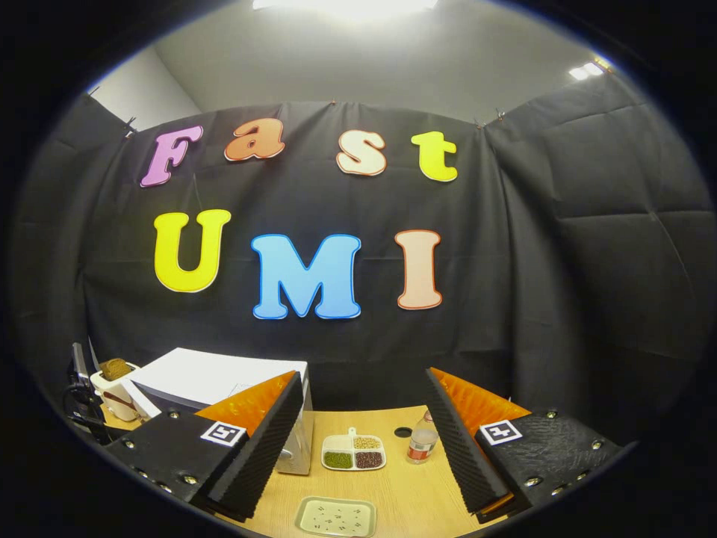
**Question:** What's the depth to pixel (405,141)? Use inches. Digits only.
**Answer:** 32.1

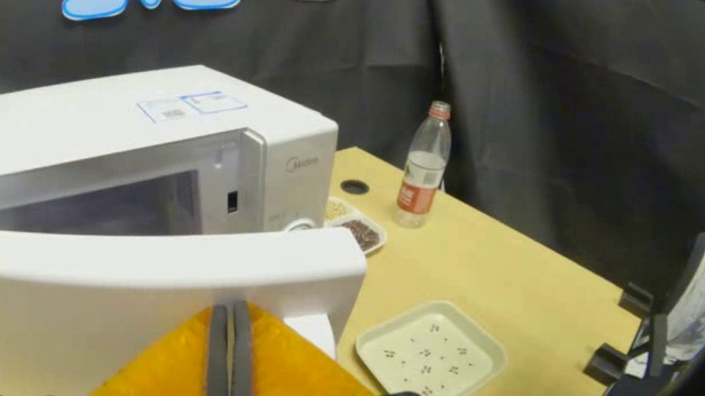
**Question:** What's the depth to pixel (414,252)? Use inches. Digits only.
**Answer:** 23.2

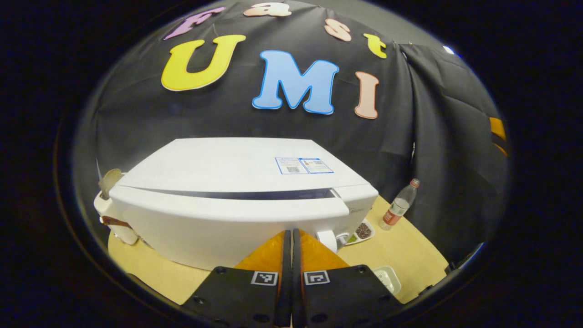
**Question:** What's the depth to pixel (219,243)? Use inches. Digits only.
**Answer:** 5.3

